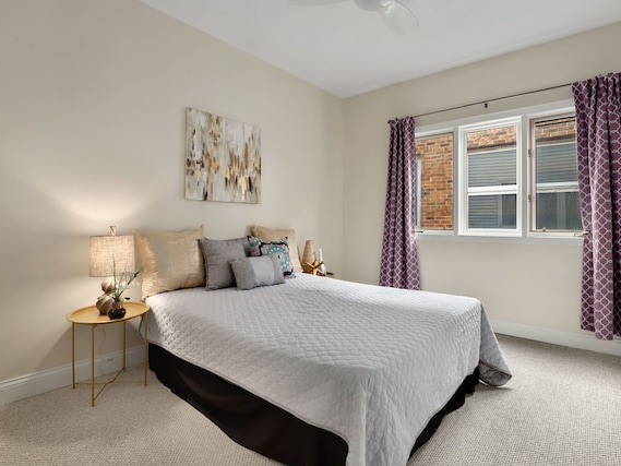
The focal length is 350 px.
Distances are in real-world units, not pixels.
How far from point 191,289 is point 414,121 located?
301cm

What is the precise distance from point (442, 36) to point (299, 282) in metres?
2.56

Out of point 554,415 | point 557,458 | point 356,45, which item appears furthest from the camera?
point 356,45

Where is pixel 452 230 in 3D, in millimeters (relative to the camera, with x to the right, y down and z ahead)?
(1610, -25, 3856)

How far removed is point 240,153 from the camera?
3.41 m

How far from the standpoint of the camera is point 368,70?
150 inches

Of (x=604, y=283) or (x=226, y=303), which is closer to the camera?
(x=226, y=303)

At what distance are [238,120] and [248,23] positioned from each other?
838 mm

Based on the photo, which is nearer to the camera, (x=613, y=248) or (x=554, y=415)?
(x=554, y=415)

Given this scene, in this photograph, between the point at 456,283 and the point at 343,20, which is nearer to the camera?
the point at 343,20

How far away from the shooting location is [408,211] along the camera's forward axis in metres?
3.94

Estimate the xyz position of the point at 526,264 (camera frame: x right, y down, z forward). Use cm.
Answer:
(210, 31, 328)

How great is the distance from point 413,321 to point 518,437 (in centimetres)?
79

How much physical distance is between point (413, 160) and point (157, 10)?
283 centimetres

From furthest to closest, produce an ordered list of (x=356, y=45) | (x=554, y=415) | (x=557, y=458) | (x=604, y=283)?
(x=356, y=45), (x=604, y=283), (x=554, y=415), (x=557, y=458)

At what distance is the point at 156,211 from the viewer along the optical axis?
2869 mm

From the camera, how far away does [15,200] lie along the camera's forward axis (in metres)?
2.21

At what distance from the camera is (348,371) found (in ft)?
4.37

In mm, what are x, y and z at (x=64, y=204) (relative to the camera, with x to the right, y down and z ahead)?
(-1647, -191, 2395)

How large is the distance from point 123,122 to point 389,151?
280 cm

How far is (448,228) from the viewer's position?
3.91m

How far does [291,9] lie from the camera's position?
2.75 meters

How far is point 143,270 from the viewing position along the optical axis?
2.69 metres
